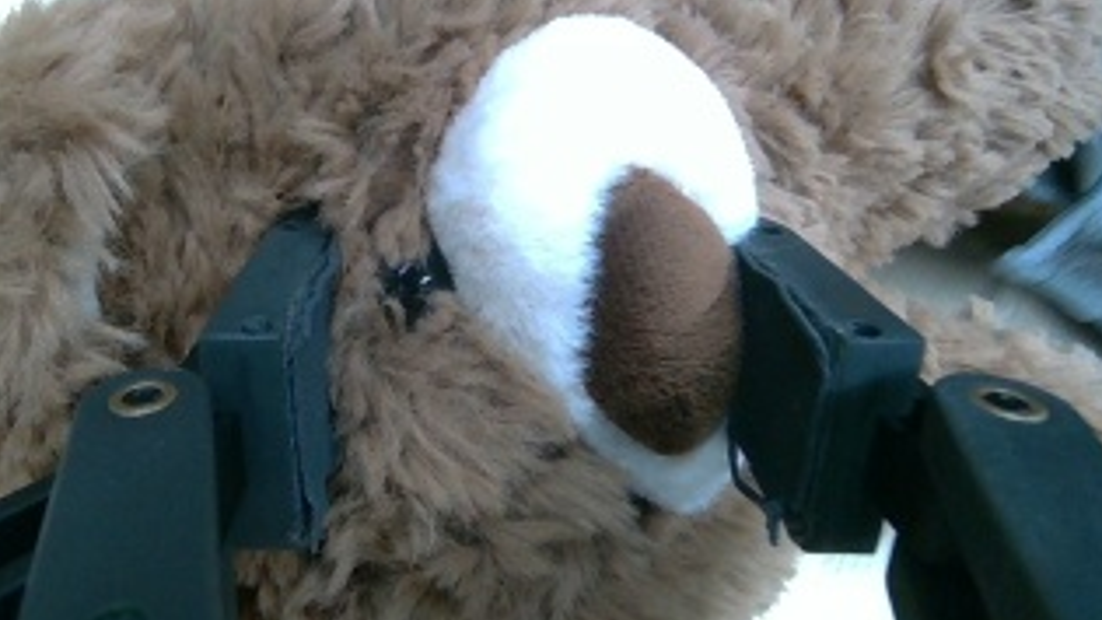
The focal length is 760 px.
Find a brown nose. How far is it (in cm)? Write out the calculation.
Location: (662, 313)
Edges: (662, 180), (662, 450)
Apparent span = 450 - 180 = 270 px
Physical span ≈ 3.5 cm
Distance from the camera = focal length × physical span / apparent span = 760 × 3.5 / 270 = 9.9 cm
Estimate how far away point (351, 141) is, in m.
0.114
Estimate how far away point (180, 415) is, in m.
0.071
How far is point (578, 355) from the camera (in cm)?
10.2
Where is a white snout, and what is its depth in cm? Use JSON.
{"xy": [582, 201], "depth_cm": 10.1}
